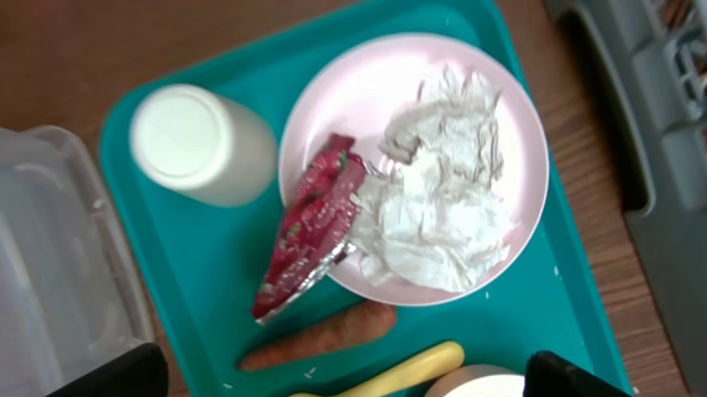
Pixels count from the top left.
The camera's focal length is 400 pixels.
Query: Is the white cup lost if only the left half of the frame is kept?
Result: No.
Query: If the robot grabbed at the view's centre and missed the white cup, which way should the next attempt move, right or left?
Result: Left.
